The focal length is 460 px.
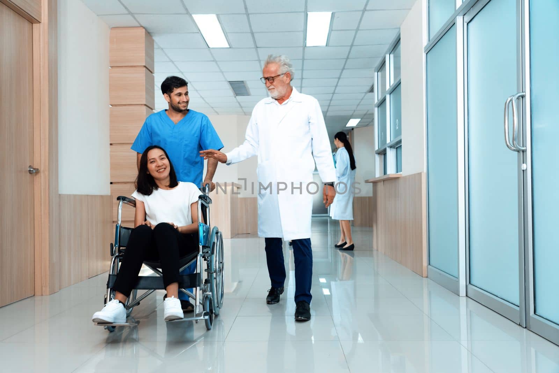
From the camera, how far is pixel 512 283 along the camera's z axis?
2.44 meters

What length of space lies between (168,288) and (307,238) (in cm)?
89

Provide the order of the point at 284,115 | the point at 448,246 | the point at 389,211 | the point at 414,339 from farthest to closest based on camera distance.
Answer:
the point at 389,211 > the point at 448,246 > the point at 284,115 > the point at 414,339

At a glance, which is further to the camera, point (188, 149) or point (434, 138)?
point (434, 138)

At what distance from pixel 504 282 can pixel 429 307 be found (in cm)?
46

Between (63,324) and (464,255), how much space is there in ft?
8.24

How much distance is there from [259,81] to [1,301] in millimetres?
5306

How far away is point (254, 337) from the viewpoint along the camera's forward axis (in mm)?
2184

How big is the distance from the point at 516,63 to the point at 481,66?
1.77 ft

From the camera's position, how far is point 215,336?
7.22 ft

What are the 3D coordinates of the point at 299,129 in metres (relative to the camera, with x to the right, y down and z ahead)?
(0.12, -0.33, 2.65)

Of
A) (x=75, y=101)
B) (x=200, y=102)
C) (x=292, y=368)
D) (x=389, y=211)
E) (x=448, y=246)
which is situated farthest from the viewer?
(x=200, y=102)

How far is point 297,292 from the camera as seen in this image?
2.57 metres

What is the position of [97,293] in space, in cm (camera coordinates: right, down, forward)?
(-134, 79, 337)

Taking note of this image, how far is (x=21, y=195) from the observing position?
318 cm

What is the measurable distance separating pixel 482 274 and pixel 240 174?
7666mm

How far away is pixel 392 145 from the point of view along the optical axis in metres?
5.29

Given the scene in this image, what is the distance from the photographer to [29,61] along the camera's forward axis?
3320 millimetres

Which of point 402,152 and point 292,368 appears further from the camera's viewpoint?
point 402,152

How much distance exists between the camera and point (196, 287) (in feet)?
7.01

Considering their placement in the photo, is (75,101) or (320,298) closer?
(320,298)

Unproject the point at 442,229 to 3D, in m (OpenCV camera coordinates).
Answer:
(1.24, 0.33, 3.49)

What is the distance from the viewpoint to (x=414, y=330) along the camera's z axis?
2.26 meters
